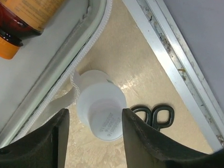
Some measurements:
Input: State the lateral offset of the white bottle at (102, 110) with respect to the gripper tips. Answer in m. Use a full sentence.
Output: The off-center distance of the white bottle at (102, 110) from the gripper centerline is 0.005 meters right.
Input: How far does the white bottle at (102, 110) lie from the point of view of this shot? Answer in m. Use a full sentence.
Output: The distance between the camera and the white bottle at (102, 110) comes out to 0.153 meters.
